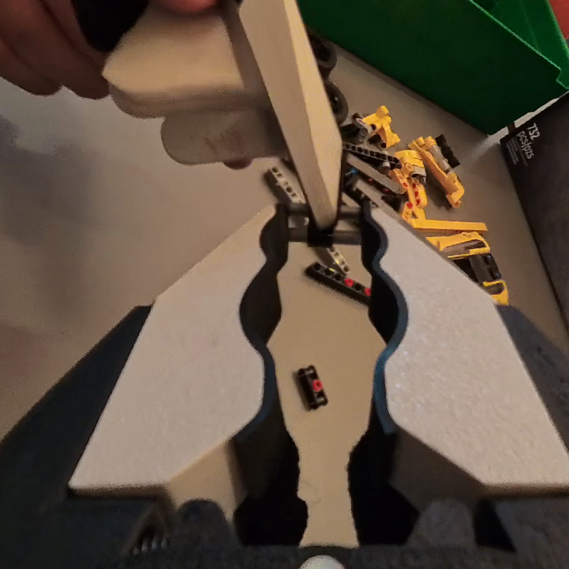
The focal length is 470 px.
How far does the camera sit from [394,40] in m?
0.410

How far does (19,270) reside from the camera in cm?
22.0

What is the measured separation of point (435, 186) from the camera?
415 millimetres

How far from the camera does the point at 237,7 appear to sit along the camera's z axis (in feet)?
0.428

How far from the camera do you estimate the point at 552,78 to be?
16.65 inches

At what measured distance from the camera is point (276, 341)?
10.67 inches

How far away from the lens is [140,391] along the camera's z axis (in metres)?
0.080
